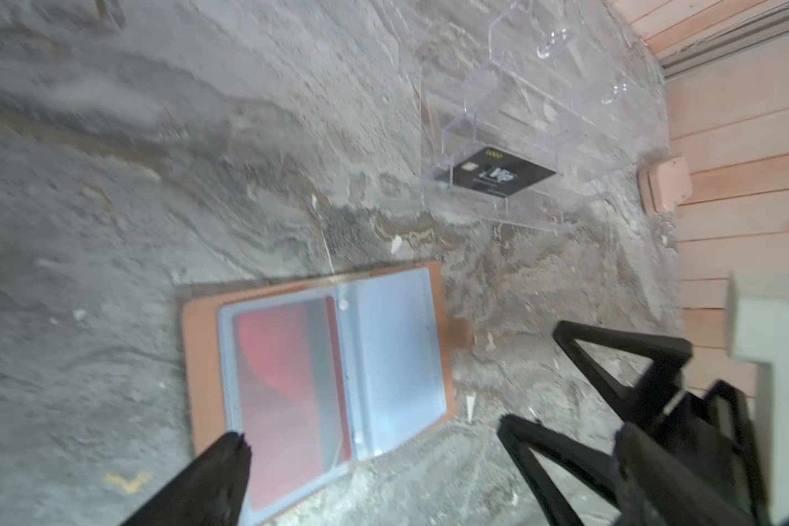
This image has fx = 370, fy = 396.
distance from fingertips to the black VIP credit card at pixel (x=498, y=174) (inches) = 8.4
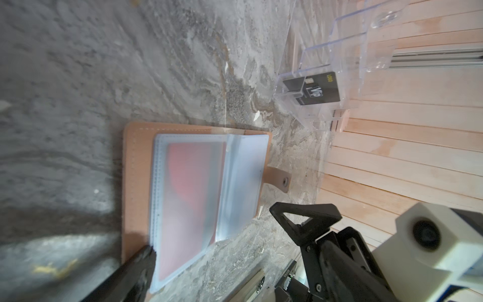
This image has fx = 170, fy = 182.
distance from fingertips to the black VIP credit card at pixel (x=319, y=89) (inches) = 7.7
